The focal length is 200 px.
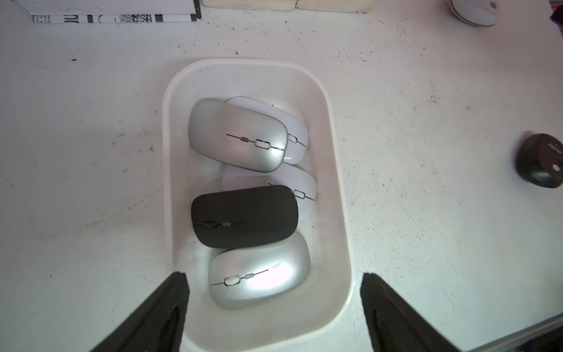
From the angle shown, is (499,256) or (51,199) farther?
(499,256)

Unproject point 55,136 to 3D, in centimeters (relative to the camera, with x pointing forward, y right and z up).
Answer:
(21.2, -24.1, 4.0)

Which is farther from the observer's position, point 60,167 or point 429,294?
point 429,294

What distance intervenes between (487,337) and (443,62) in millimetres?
397

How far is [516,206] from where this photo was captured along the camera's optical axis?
0.33m

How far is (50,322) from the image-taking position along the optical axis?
19.0 cm

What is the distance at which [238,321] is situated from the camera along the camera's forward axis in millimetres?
200

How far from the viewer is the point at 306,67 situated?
28.5cm

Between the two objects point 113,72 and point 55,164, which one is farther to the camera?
point 113,72

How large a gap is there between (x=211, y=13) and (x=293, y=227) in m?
0.28

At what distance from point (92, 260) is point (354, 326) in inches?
11.71

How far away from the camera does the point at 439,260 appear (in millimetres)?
283

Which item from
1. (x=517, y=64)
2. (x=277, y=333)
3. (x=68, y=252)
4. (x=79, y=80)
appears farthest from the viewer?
(x=517, y=64)

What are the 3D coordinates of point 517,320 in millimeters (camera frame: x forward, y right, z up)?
(294, 344, -197)

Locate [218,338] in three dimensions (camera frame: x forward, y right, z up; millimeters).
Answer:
(173, -54, -130)

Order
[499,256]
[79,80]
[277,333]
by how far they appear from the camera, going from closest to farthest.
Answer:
[277,333]
[79,80]
[499,256]

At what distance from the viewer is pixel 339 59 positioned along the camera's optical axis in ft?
0.98

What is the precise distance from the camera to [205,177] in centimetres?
23.5

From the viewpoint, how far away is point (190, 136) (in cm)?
22.0

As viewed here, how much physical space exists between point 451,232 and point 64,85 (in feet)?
1.72

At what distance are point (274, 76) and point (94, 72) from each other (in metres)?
0.21

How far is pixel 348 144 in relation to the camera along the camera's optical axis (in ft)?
0.92

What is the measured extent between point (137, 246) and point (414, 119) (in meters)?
0.40
